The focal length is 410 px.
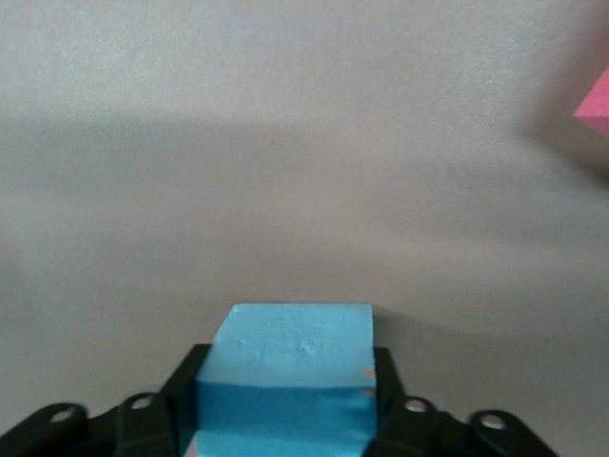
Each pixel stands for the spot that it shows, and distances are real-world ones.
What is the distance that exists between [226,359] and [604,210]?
0.502 feet

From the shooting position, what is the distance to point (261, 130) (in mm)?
161

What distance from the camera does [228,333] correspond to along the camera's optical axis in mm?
158

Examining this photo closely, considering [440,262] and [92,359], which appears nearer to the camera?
[440,262]

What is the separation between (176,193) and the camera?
17.2cm

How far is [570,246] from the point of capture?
15.7 centimetres

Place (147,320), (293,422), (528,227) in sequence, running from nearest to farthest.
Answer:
(293,422)
(528,227)
(147,320)

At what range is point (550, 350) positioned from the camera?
0.169 meters

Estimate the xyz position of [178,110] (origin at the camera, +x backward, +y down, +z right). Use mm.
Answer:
(-163, -48, -50)

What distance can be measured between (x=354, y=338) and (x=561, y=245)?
9.1 centimetres

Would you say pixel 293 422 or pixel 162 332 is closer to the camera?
pixel 293 422

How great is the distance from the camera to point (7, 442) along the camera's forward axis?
3.83 inches

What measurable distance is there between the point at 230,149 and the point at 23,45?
0.093 metres

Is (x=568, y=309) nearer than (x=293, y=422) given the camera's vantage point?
No

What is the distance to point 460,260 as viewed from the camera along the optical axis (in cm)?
16.4

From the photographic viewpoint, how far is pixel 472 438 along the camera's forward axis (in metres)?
0.103

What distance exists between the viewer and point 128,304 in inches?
7.45

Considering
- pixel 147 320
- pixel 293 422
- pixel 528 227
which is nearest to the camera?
pixel 293 422

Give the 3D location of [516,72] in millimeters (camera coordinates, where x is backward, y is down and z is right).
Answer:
(-144, -57, 77)

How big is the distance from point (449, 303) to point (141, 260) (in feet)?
0.447

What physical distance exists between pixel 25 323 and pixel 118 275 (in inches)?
2.30

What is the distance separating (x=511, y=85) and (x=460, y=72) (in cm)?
1.9

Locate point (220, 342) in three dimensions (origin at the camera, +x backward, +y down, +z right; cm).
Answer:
(-15.2, 4.3, -3.1)
